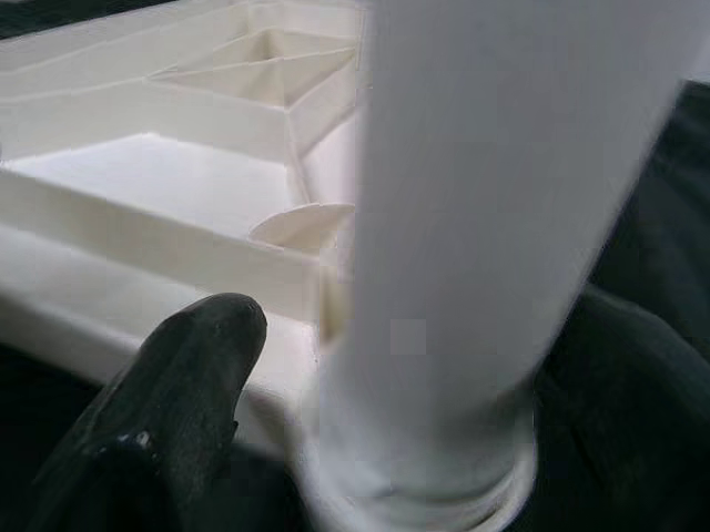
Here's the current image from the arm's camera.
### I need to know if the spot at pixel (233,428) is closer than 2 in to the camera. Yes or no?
no

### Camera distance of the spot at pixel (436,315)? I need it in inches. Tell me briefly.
2.4 in from the camera.

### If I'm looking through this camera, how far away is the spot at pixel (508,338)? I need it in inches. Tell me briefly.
The camera is 2.5 in from the spot at pixel (508,338).

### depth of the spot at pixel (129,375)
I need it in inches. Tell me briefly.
That's 2.6 in.

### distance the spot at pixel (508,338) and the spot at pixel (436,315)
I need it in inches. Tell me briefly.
Roughly 0.5 in in a straight line.

